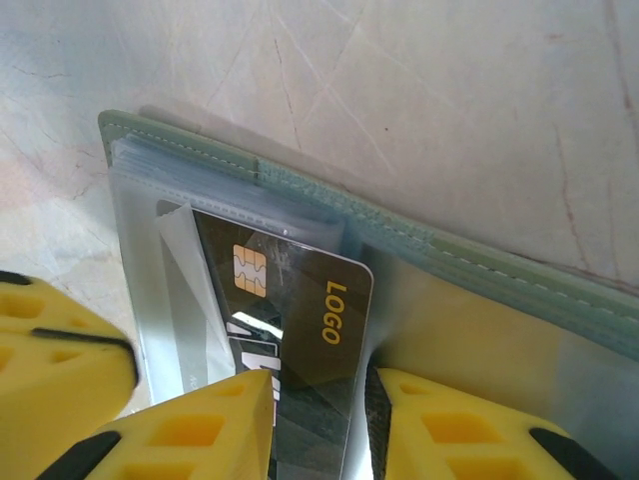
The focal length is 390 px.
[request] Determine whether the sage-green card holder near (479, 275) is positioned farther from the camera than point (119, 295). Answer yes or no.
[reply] No
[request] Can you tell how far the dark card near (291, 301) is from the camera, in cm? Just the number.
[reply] 8.3
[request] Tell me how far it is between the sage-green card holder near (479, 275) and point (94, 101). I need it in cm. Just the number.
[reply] 12.5
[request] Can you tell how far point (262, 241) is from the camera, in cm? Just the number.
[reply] 8.1
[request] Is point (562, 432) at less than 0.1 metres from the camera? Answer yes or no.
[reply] Yes
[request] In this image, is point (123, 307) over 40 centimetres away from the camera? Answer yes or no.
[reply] No
